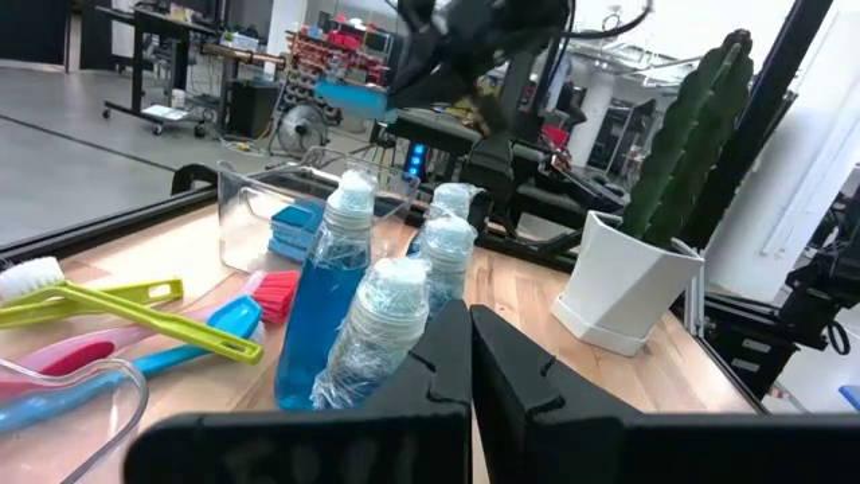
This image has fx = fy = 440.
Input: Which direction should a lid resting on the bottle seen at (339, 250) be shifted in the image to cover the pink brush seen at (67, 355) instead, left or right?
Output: Left.
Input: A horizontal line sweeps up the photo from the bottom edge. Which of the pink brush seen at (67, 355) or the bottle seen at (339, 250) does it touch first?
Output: The pink brush.
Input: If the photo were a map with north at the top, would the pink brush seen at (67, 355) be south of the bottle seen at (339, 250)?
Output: Yes.
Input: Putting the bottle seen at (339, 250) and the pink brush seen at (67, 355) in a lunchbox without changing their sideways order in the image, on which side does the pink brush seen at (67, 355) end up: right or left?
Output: Left.
